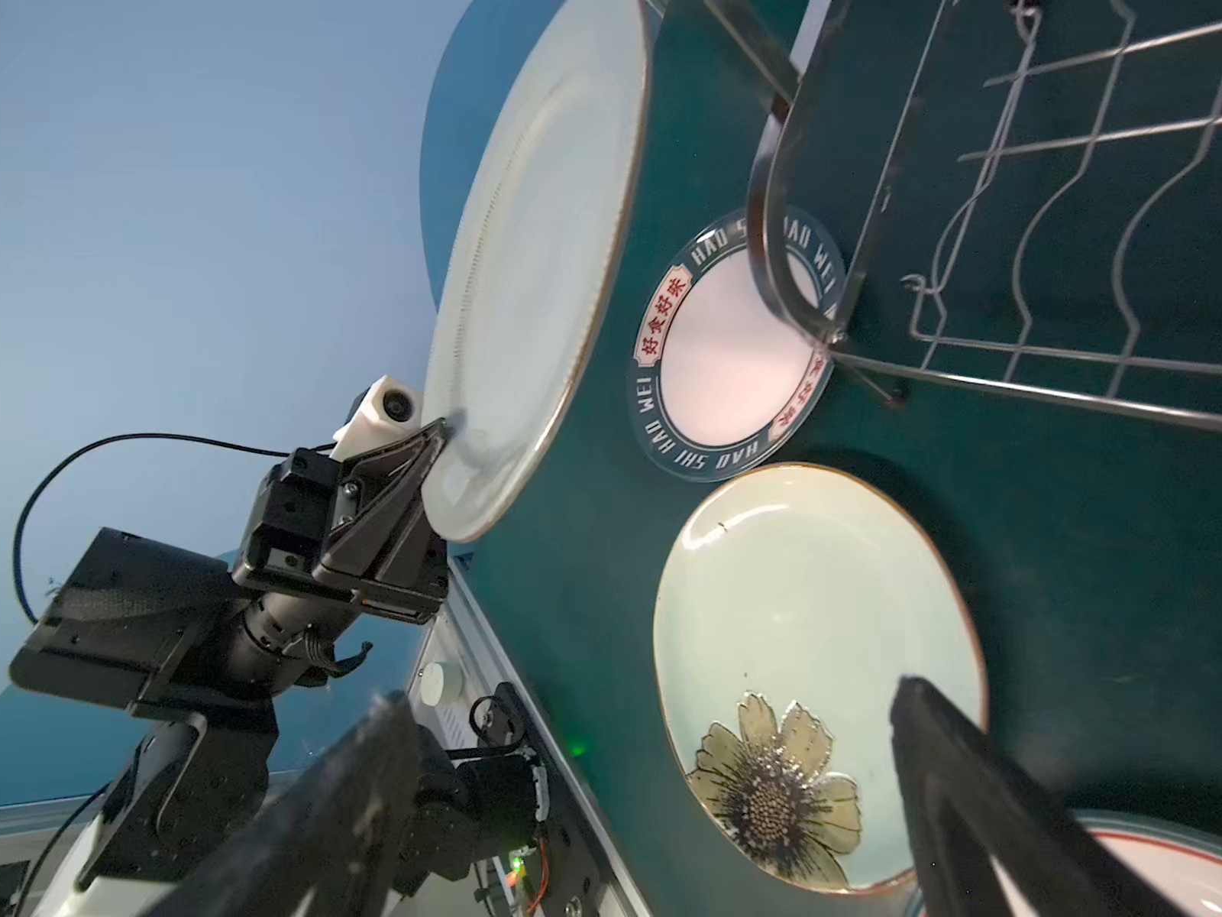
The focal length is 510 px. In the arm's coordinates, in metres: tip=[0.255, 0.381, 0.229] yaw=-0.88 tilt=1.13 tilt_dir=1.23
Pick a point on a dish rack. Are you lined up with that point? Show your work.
Dish rack: pixel (1183, 307)
Spot straight below the gripper: (998, 702)
Error right in the picture ≈ 0.103 m
Error up in the picture ≈ 0.140 m
Picture right, in the arm's axes = (cos(yaw), sin(yaw)) = (cos(-0.88), sin(-0.88)) = (0.637, -0.771)
Picture up, in the arm's axes = (-sin(yaw), cos(yaw)) = (0.771, 0.637)
Move = error right × picture right + error up × picture up = 0.103 × (0.637, -0.771) + 0.140 × (0.771, 0.637) = (0.174, 0.010) m
New position = tip + move = (0.255, 0.381) + (0.174, 0.010) = (0.429, 0.391) m
Length of the move = √(0.174² + 0.010²) = 0.174 m
Lined up (within 0.02 m)? 0.174 ≥ 0.02, so no
